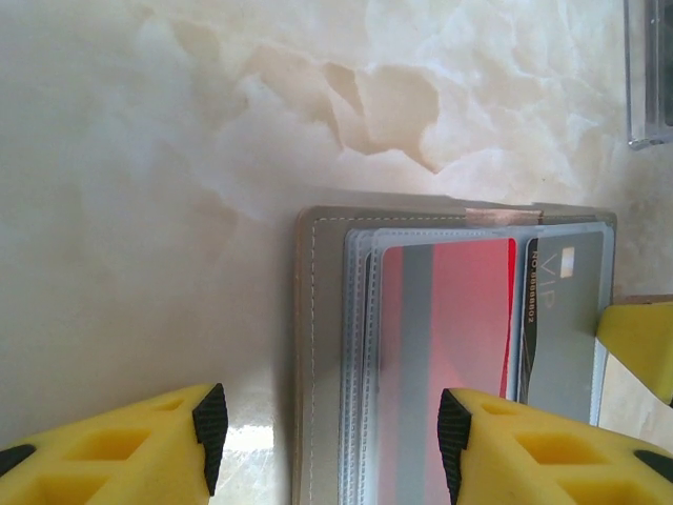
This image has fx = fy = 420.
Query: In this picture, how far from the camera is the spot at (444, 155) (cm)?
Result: About 13 cm
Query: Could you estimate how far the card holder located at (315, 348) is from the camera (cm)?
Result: About 11 cm
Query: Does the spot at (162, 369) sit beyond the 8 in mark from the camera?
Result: No
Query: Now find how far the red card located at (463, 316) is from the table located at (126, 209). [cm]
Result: About 10 cm
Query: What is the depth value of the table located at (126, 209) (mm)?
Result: About 84 mm
